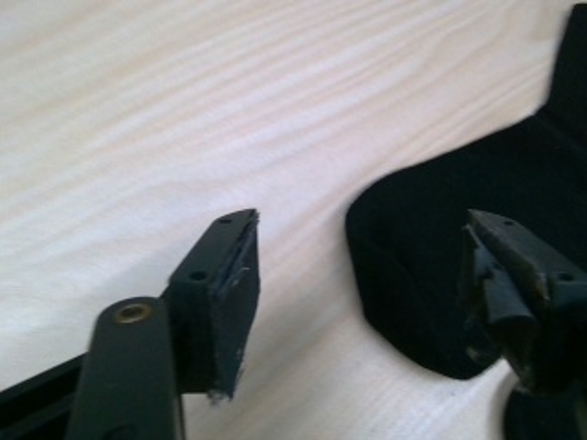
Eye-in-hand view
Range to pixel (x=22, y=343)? Pixel (x=22, y=343) appears at a camera distance of 12.7 centimeters.
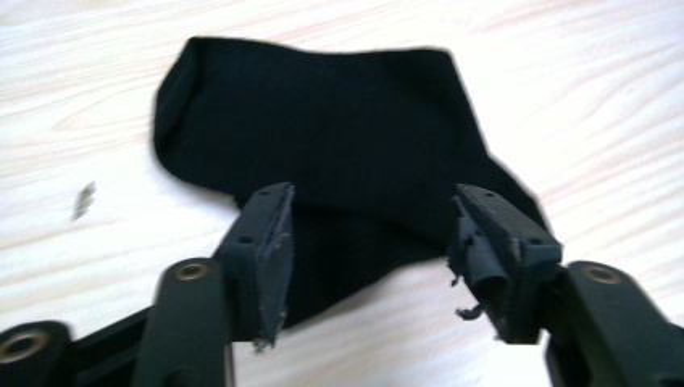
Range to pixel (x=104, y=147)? Pixel (x=104, y=147) appears at a camera distance of 15.0 centimeters.
